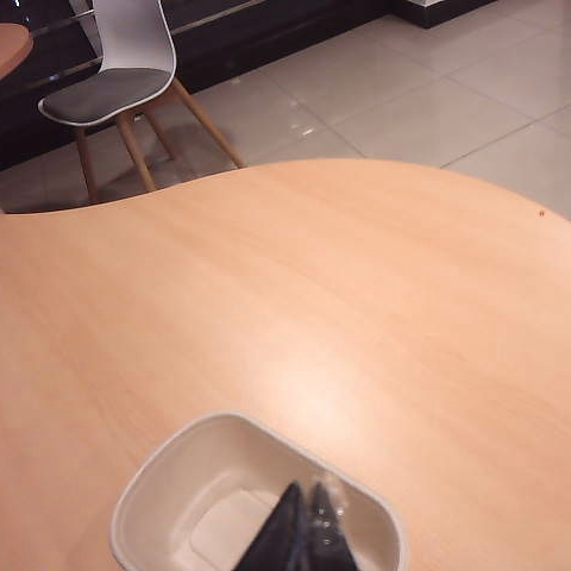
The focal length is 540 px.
The side-to-side move that centers the gripper on the beige paper-pulp oblong tray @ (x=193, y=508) is eleven centimetres to the left.
Relative to where the jaws point in the wrist view, the beige paper-pulp oblong tray is twenty-six centimetres down.
The gripper's remaining advance to be level with the beige paper-pulp oblong tray is nineteen centimetres.
